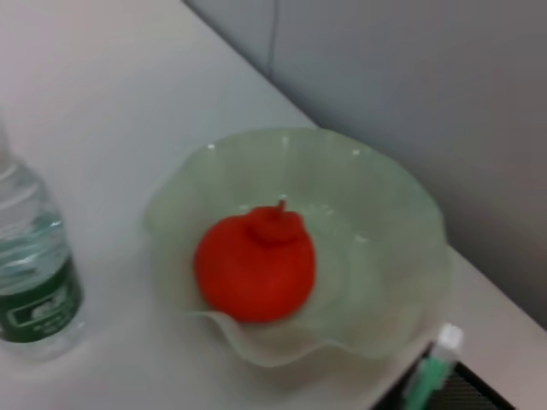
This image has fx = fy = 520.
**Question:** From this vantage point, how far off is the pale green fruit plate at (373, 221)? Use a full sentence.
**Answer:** Along the camera's viewing axis, the pale green fruit plate at (373, 221) is 16.9in out.

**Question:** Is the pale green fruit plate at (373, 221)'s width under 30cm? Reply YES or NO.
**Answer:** YES

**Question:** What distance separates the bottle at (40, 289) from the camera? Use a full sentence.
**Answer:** The bottle at (40, 289) is at a depth of 11.5in.

